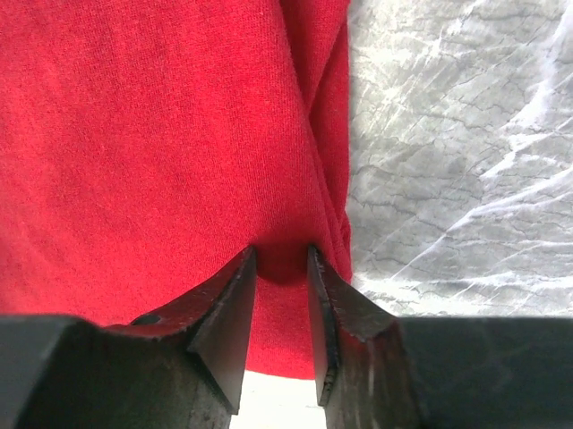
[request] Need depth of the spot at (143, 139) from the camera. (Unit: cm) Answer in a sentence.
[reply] The spot at (143, 139) has a depth from the camera of 13.4 cm.
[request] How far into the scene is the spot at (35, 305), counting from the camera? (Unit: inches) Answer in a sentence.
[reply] The camera sees the spot at (35, 305) at a depth of 7.9 in.
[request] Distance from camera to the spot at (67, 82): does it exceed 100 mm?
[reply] yes
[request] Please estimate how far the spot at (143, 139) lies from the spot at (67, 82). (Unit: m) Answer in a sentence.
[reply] The segment joining the spot at (143, 139) and the spot at (67, 82) has a length of 0.033 m.
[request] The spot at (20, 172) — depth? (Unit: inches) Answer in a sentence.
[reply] From the viewpoint of this photo, the spot at (20, 172) is 6.1 in away.
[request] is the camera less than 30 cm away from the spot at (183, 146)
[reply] yes
